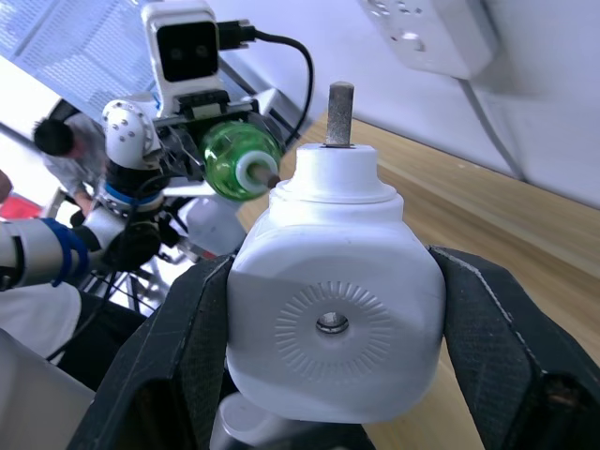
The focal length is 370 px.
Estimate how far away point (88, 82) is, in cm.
121.2
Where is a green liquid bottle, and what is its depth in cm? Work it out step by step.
Position in the image: (240, 154)
Edges: (212, 186), (266, 132)
Size in pixels = sqrt((266 - 212)^2 + (186 - 132)^2) = 76 px
Actual size: about 4.3 cm
Distance from the camera = focal length * actual size / size in pixels = 370 * 4.3 / 76 = 20.9 cm
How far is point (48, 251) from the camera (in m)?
0.350
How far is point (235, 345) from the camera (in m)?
0.094
